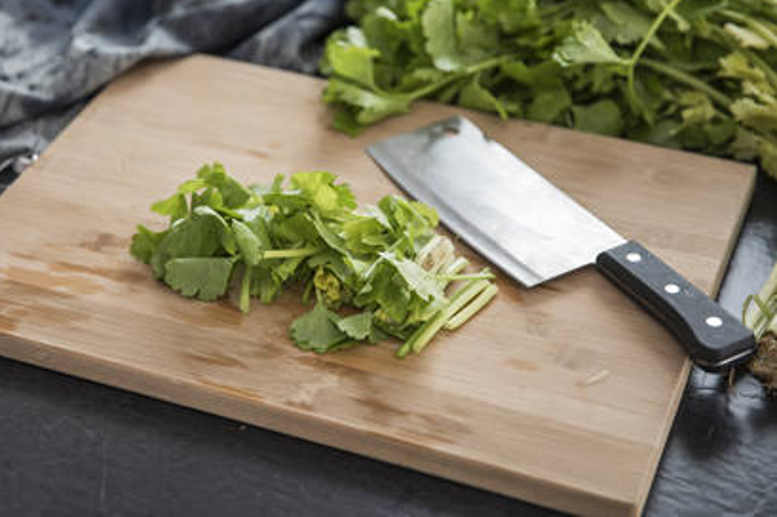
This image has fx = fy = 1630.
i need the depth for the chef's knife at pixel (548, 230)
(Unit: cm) I'd say 95.1 centimeters.
